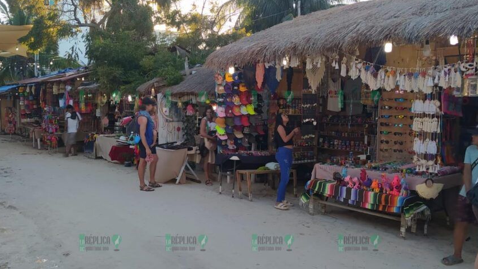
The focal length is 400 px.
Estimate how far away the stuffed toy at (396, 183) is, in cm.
575.0
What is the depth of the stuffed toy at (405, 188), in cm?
566.6
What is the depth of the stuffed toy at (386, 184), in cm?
586.1
